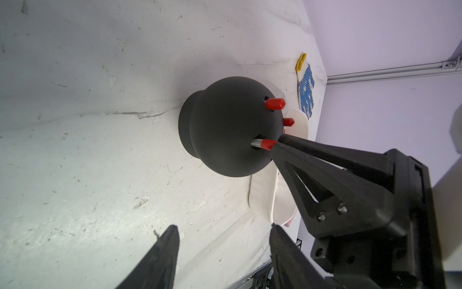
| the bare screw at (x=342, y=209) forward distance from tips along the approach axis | 0.019 m |
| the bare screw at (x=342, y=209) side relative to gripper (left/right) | right |
